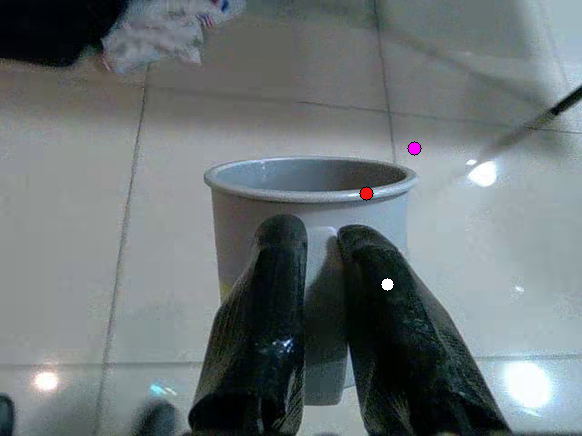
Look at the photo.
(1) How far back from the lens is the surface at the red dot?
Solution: about 0.107 m
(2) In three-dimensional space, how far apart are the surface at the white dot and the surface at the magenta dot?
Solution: about 0.827 m
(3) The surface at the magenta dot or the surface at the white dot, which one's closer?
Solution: the surface at the white dot
